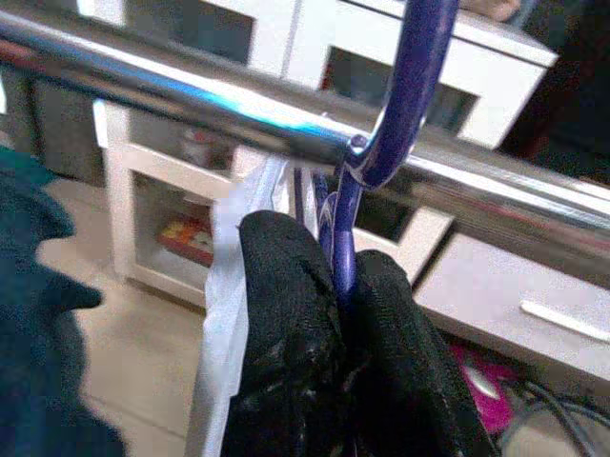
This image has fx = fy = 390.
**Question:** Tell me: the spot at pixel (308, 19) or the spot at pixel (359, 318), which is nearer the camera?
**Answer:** the spot at pixel (359, 318)

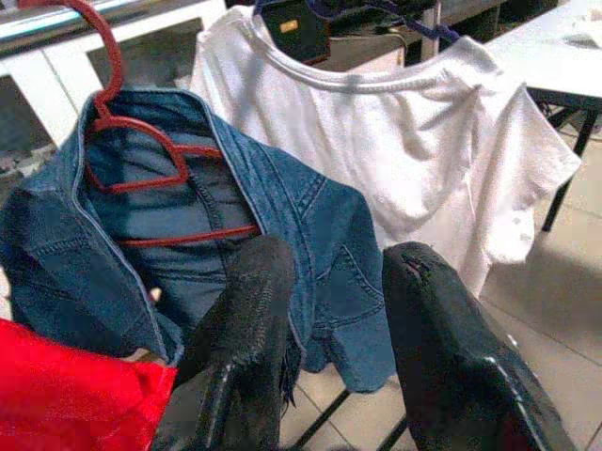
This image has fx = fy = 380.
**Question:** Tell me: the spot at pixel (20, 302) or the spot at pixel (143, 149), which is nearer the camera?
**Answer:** the spot at pixel (143, 149)

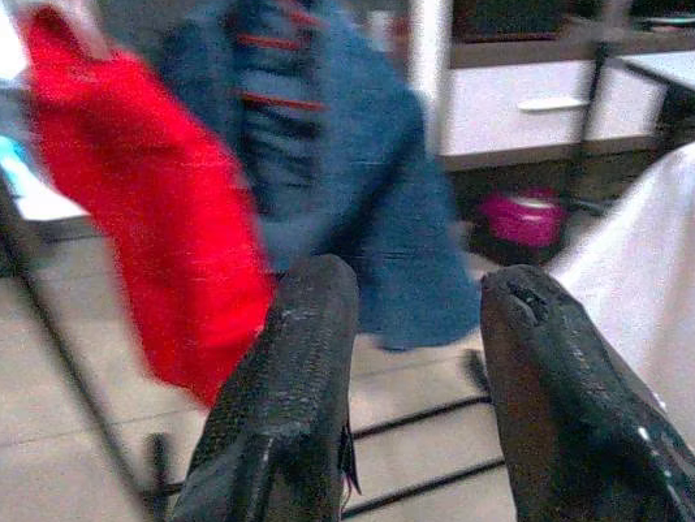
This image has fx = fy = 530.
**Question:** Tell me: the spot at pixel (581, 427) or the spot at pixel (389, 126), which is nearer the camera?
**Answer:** the spot at pixel (581, 427)

